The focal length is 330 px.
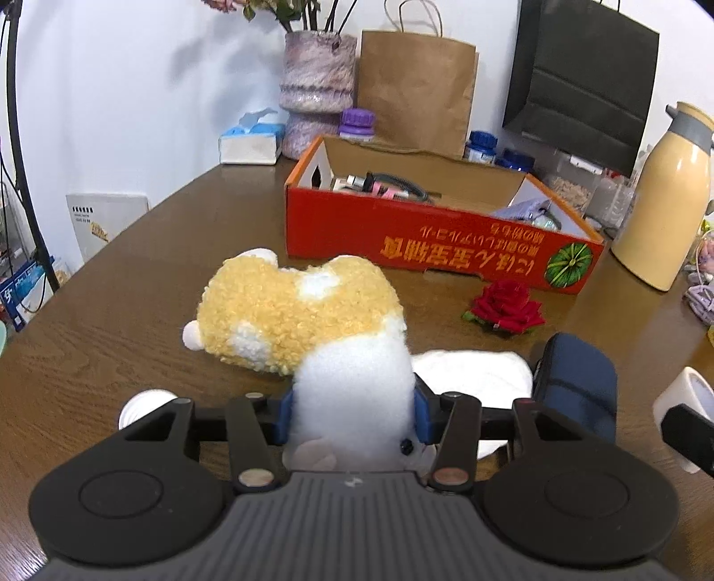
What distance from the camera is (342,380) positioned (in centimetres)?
11.9

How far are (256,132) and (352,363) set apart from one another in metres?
0.520

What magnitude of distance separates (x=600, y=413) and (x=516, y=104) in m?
0.537

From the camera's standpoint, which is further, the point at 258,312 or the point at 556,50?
the point at 556,50

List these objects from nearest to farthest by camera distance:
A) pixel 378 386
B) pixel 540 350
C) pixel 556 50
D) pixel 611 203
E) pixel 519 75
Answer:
pixel 378 386 → pixel 540 350 → pixel 556 50 → pixel 519 75 → pixel 611 203

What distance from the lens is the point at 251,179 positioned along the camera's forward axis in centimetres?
47.0

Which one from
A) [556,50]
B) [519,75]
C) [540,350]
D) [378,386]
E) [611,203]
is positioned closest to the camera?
[378,386]

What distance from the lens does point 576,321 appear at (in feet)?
0.939

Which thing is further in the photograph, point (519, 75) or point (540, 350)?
point (519, 75)

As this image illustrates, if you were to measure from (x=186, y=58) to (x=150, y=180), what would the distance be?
34.9cm

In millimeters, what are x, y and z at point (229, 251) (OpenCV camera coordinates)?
(-122, -46, 308)

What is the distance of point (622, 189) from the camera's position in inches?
21.80

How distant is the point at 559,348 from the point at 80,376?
348mm

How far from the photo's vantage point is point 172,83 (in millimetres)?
578

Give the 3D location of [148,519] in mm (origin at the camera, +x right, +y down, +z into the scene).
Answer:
(-37, 39, 41)

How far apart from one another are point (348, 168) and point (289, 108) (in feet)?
0.553

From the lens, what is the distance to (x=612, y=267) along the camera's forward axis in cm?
40.8

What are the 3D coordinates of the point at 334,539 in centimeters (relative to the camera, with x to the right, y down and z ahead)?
(-0.3, 4.0, 4.4)

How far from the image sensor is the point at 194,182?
450 millimetres

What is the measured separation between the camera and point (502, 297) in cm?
24.5

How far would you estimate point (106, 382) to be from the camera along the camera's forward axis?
17.3 cm

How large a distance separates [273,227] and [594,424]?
347 mm
